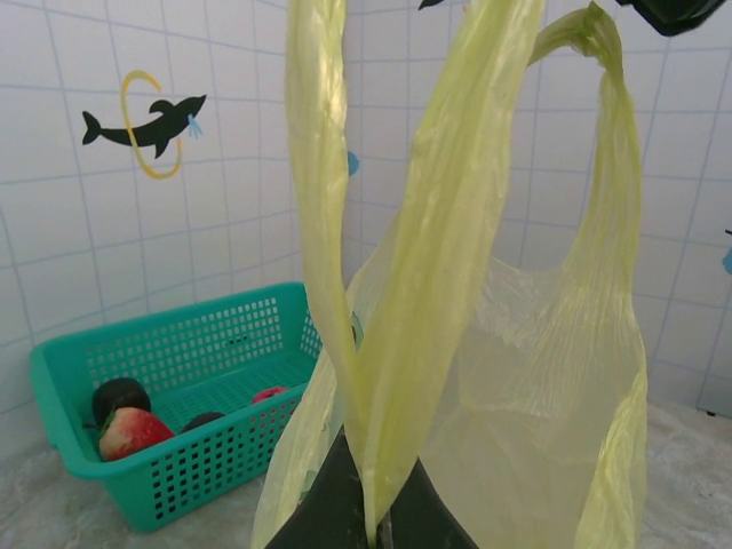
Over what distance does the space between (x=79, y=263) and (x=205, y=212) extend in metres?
0.187

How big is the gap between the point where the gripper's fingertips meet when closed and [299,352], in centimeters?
59.4

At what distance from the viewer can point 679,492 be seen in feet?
1.444

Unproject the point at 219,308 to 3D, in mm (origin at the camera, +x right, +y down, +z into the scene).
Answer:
(-198, 43, 610)

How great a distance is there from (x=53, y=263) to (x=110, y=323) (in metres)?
0.104

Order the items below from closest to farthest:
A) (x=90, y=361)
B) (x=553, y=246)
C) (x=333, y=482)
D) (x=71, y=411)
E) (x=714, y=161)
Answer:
(x=333, y=482), (x=71, y=411), (x=90, y=361), (x=714, y=161), (x=553, y=246)

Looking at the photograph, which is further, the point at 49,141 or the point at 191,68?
the point at 191,68

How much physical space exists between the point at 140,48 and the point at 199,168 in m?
0.162

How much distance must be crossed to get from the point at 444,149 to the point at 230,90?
65.5 cm

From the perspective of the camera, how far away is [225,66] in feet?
2.089

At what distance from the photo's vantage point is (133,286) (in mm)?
581

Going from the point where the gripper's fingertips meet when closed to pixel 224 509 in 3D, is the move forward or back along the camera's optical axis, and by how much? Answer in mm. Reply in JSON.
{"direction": "forward", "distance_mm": 316}

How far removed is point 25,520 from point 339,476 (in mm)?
484

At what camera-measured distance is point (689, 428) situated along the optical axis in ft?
1.756

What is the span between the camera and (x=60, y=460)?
46.5 cm

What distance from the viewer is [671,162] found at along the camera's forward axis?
22.74 inches

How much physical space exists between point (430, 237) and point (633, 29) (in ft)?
2.169

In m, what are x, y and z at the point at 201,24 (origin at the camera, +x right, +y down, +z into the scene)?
(-0.217, -0.336, 0.592)

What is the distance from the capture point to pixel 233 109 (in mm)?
662

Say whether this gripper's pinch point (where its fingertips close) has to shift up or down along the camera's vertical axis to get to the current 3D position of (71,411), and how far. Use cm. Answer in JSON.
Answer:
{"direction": "down", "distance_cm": 9.8}

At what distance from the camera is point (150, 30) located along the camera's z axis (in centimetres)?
53.7

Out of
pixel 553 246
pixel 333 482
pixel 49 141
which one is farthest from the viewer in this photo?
pixel 553 246

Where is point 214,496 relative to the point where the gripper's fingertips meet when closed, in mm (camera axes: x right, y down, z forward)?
(-142, 173, 320)

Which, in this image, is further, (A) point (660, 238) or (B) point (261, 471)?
(A) point (660, 238)

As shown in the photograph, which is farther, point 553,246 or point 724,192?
point 553,246

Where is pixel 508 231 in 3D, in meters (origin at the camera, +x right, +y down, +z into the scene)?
(0.231, -0.072, 0.719)

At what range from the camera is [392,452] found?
7.2 centimetres
